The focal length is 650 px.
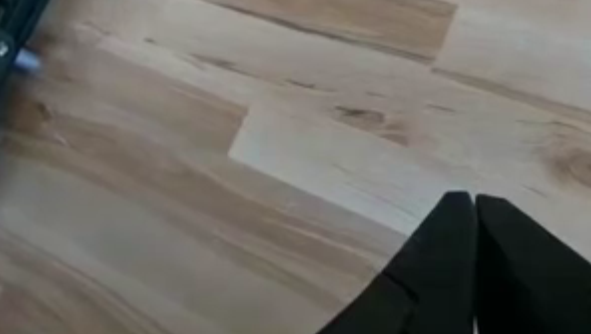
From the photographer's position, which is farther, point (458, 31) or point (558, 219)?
point (458, 31)

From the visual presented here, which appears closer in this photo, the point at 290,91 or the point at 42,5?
the point at 290,91

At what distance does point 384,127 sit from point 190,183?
0.424 ft

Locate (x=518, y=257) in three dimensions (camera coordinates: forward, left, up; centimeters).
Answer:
(7.8, -2.7, -1.1)

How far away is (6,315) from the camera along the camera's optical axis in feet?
1.521

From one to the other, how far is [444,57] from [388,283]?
0.306 meters

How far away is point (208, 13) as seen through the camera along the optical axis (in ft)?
1.463

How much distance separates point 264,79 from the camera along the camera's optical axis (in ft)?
1.356

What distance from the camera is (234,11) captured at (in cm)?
43.6

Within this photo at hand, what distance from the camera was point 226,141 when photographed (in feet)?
1.363

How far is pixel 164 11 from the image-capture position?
0.464 m

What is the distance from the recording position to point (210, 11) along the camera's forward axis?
0.445 m

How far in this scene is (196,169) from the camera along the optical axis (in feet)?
1.382

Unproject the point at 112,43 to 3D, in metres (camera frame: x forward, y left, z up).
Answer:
(0.479, 0.125, 0.088)

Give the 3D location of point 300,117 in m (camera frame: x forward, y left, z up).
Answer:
(0.394, -0.004, 0.030)

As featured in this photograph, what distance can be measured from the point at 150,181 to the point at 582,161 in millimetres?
265

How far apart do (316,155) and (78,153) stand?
177 mm

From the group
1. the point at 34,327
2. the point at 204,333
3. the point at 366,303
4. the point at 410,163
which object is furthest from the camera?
the point at 34,327

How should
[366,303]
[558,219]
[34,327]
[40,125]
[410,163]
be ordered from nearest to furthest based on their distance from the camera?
[366,303], [558,219], [410,163], [34,327], [40,125]

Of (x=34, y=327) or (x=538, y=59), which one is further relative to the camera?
(x=34, y=327)

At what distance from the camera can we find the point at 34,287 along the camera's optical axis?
0.458m

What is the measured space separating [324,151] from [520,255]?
30.5 centimetres

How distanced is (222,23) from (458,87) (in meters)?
0.170
